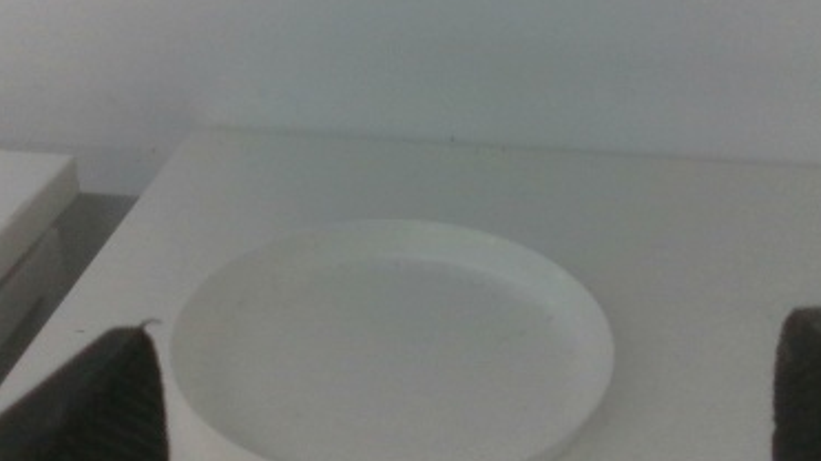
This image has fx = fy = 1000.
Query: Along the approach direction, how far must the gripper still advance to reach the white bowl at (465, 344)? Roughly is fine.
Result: 28 centimeters
